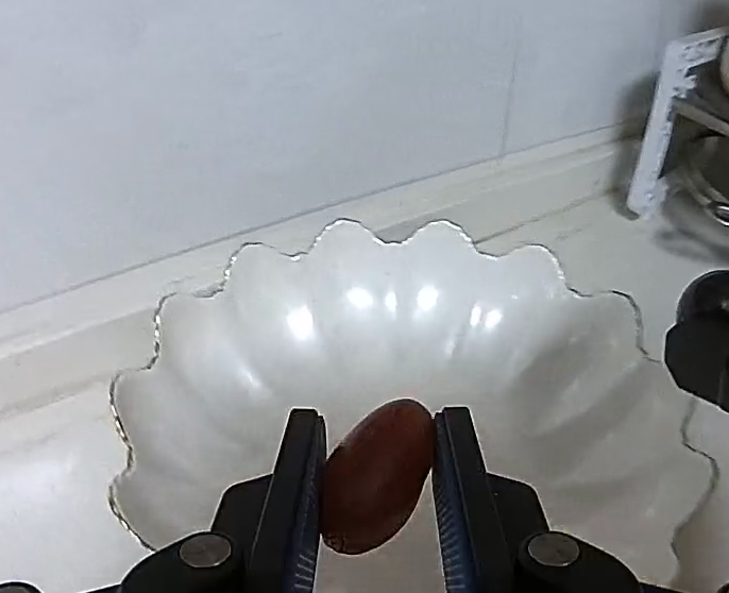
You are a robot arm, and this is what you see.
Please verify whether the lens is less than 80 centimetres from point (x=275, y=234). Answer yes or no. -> yes
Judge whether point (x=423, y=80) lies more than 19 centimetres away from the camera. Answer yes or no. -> yes
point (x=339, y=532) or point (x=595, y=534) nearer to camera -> point (x=339, y=532)
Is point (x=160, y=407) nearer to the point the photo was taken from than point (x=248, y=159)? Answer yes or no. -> yes
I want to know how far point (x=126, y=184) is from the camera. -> 34.4 centimetres
